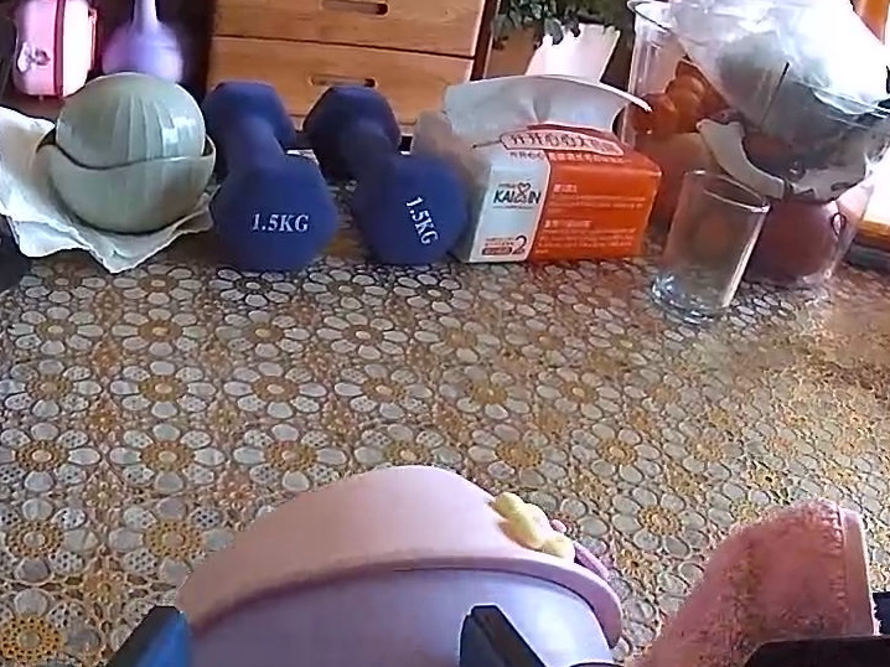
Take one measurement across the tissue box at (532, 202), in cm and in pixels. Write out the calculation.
Actual size ≈ 8.4 cm
Endpoints: (527, 261), (540, 122)
Size in pixels = √((540 − 527)² + (261 − 122)²) = 140 px
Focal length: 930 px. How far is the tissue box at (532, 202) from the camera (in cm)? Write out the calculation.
Depth = focal length × actual size ÷ size in pixels = 930 × 8.4 ÷ 140 = 55.8 cm
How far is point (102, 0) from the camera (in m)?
1.615
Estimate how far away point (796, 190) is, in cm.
56.3
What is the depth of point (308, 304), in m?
0.480
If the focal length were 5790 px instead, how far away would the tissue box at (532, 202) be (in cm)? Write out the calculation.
Depth = focal length × actual size ÷ size in pixels = 5790 × 8.4 ÷ 140 = 347.4 cm
